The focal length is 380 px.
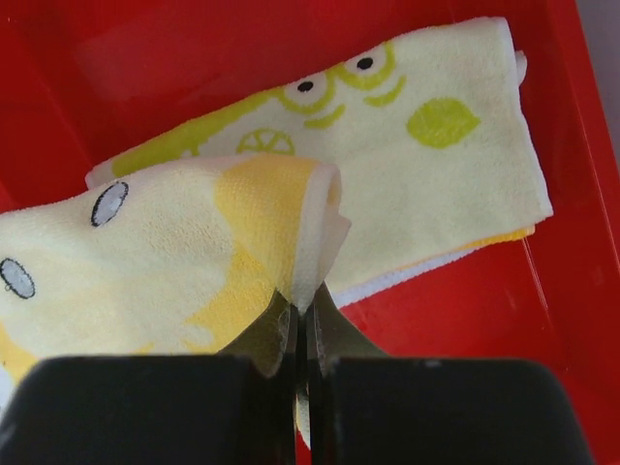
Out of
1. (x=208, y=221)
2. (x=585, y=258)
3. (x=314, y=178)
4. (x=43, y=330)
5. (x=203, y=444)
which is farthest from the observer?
(x=585, y=258)

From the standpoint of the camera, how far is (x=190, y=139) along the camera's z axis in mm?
218

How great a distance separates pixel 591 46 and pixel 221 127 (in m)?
0.253

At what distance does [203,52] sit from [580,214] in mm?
246

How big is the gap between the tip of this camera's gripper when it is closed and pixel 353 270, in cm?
9.2

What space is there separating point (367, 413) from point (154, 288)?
0.151 m

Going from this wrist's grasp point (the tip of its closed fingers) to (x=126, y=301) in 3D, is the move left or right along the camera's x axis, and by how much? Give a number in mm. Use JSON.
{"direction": "left", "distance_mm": 79}

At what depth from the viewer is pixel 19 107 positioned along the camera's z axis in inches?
8.18

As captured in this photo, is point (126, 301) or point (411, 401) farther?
point (126, 301)

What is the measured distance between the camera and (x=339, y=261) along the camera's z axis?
0.235 meters

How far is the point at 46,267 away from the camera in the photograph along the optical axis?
0.164 metres

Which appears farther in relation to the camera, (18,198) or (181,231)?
(18,198)

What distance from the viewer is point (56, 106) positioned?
23.6 cm

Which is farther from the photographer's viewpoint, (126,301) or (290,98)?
(290,98)

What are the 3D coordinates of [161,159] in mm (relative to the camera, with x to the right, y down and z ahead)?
(-85, -43, 218)

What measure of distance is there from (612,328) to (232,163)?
256 millimetres

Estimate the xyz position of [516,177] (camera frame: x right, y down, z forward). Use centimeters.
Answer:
(12.0, -3.2, 21.6)

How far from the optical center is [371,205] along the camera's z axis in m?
0.225

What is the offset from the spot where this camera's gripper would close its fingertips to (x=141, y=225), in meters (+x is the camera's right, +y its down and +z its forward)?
(-0.066, -0.024, 0.005)

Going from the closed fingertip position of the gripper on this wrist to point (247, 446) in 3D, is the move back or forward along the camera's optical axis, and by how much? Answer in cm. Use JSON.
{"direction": "back", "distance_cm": 10.7}

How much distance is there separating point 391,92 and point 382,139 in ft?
0.084

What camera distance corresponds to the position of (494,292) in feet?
0.942

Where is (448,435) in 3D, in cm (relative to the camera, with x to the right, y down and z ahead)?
(1.1, 1.6, 3.0)

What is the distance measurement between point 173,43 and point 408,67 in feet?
0.472

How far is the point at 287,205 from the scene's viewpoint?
0.123 m

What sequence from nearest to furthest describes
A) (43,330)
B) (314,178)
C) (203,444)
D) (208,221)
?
(203,444) → (314,178) → (208,221) → (43,330)

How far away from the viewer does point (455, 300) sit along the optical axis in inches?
11.31
